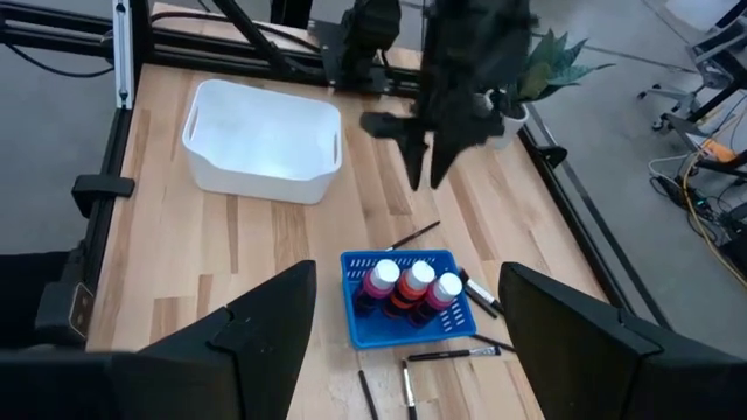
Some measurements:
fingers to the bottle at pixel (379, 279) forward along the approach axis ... 0.254 m
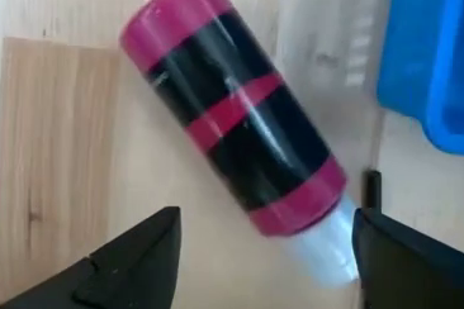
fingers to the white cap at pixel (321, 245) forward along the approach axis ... 0.012 m
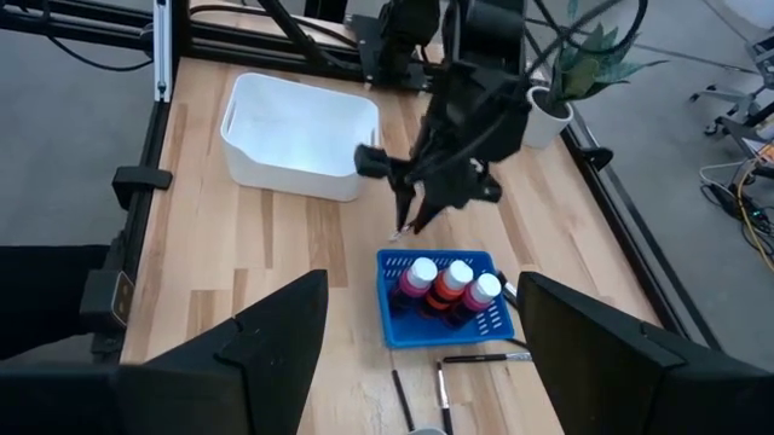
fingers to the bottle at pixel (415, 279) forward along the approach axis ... 0.269 m
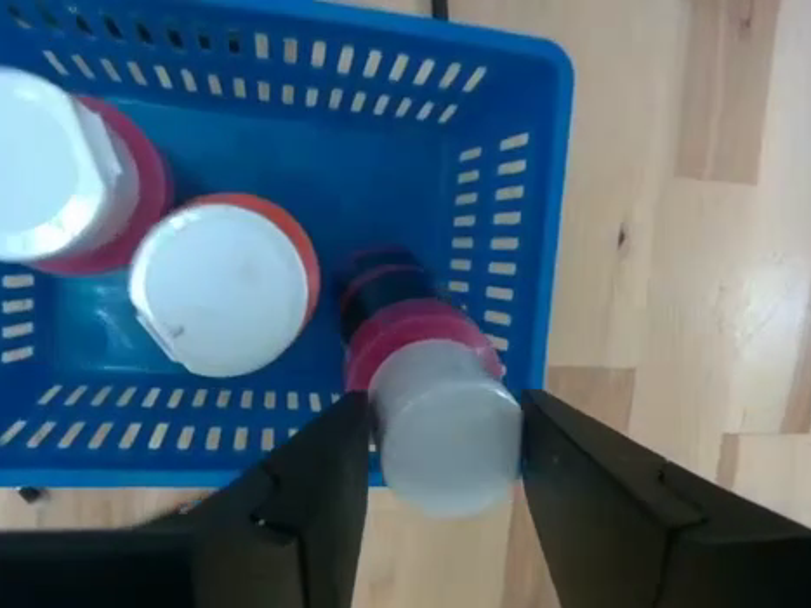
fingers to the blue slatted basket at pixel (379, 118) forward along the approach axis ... 0.094 m
